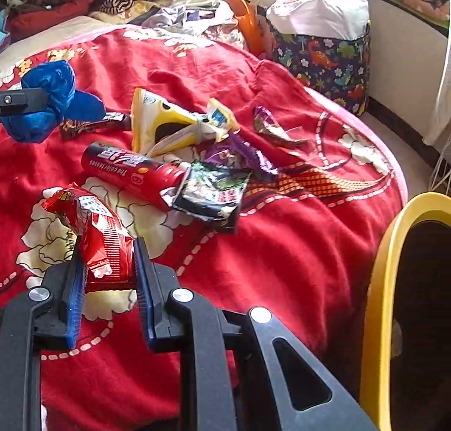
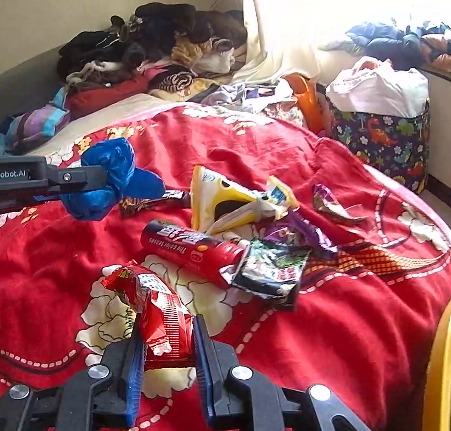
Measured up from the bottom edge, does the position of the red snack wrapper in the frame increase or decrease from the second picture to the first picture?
increase
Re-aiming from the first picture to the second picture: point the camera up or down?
up
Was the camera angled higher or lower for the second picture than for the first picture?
higher
